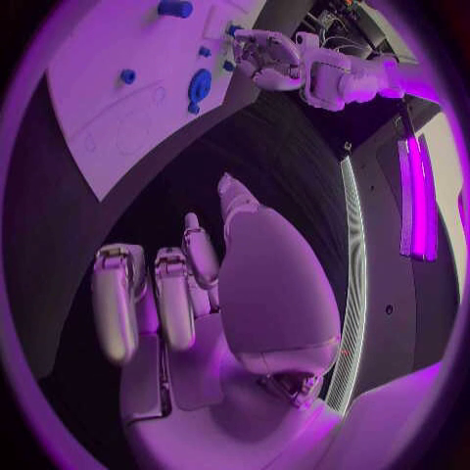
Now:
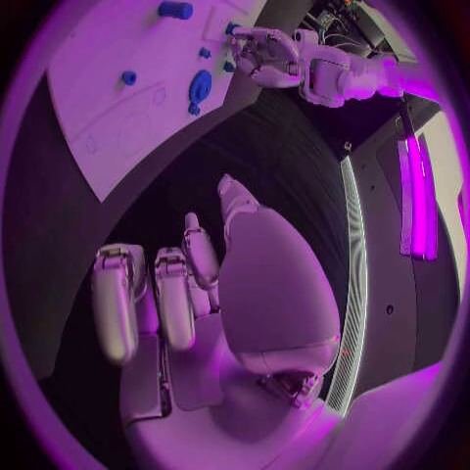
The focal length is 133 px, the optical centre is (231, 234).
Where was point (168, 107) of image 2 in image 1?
[168, 105]
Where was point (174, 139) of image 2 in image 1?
[174, 138]
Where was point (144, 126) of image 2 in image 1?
[143, 125]
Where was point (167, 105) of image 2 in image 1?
[167, 103]
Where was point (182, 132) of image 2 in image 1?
[182, 131]
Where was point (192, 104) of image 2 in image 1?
[192, 103]
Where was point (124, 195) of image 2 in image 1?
[124, 194]
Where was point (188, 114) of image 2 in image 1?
[188, 112]
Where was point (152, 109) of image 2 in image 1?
[151, 107]
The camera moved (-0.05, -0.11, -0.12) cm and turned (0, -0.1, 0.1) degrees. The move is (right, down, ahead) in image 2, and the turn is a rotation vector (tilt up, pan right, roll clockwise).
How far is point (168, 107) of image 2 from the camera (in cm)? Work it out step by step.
Match in image 1: (168, 105)
Lens distortion: too large to triangulate
Estimated depth ≈ 18.0 cm
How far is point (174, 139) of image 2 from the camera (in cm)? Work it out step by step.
Match in image 1: (174, 138)
Lens distortion: too large to triangulate
Estimated depth ≈ 26.8 cm
